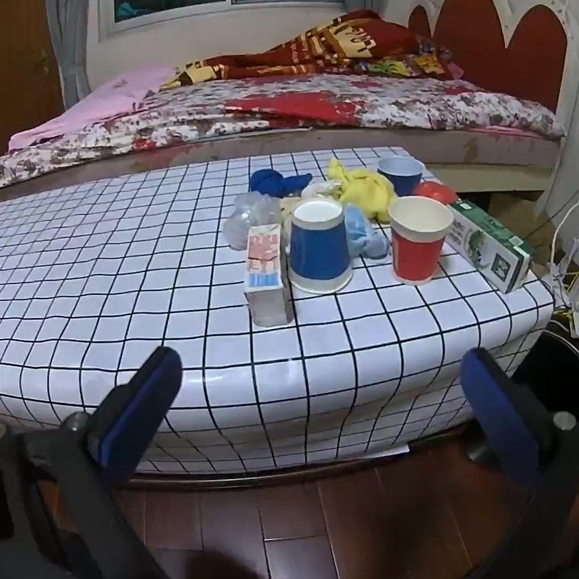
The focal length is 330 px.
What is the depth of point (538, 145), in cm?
88.2
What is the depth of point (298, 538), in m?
0.44
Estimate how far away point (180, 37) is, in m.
1.63
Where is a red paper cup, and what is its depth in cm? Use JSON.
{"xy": [419, 220], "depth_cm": 33.3}
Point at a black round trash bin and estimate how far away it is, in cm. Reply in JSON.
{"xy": [555, 369], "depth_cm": 52.7}
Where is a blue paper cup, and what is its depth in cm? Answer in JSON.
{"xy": [320, 266], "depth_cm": 33.7}
